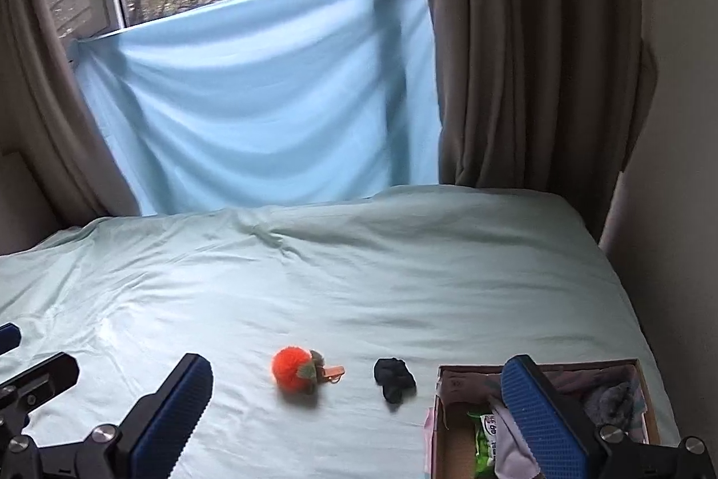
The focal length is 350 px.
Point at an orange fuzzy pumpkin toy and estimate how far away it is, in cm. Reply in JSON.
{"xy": [297, 370], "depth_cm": 52.6}
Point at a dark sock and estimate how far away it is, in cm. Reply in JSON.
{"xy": [392, 375], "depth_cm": 52.2}
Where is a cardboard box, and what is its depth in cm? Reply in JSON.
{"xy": [453, 427], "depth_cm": 45.1}
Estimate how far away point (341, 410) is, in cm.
51.7
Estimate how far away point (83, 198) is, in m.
1.031
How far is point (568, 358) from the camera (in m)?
0.501
